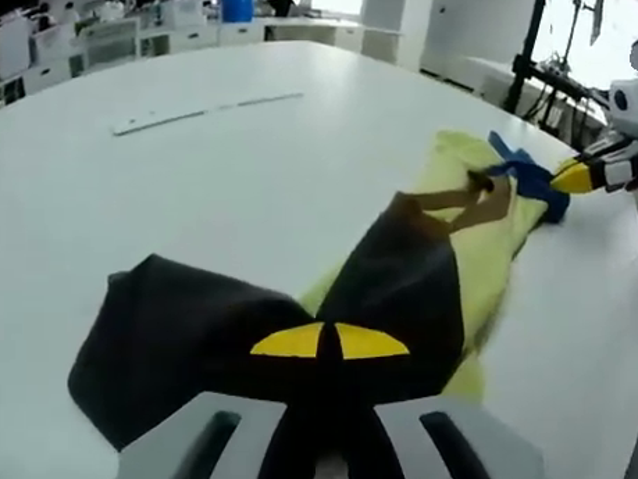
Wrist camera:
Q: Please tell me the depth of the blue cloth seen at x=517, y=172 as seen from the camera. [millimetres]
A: 243 millimetres
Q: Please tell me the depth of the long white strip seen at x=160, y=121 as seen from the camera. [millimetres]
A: 315 millimetres
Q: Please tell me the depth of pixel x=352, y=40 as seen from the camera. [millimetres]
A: 2527 millimetres
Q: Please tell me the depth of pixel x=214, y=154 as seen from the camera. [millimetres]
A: 269 millimetres
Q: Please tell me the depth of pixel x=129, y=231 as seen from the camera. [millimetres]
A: 185 millimetres
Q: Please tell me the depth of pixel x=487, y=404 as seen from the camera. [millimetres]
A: 118 millimetres
